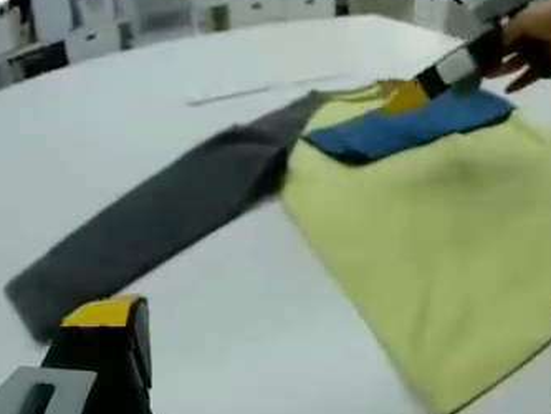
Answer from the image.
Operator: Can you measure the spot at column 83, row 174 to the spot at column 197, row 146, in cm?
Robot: 15.0 cm
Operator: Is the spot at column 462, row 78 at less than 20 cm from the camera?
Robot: no
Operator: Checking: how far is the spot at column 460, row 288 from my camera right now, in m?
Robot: 0.209 m
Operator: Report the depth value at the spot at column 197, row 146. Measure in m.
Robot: 0.394 m
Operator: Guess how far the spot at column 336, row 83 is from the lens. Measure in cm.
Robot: 53.9 cm
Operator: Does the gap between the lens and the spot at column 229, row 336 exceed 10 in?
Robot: no
